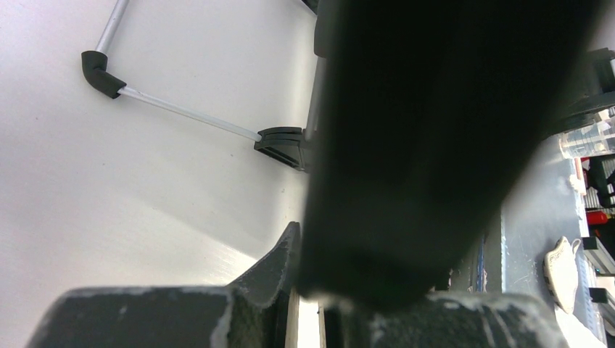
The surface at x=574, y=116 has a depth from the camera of 36.6 centimeters.
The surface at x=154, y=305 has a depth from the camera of 3.2 centimeters.
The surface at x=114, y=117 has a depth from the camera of 16.6 centimeters.
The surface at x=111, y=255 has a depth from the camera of 15.2 centimeters.
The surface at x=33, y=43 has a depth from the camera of 15.1 centimeters.
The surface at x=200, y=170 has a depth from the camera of 18.9 centimeters.
